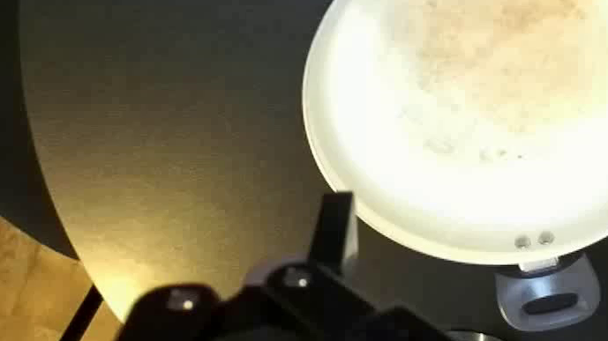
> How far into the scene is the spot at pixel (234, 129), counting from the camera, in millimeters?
Somewhere near 542mm.
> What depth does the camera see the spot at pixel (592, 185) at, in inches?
Estimated at 18.9in.
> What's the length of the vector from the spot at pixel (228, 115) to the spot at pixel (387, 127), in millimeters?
I'd say 128mm.
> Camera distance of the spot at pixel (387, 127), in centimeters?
Around 51.1cm.
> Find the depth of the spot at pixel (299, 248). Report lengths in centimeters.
60.5cm from the camera.
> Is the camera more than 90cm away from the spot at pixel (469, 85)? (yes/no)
No
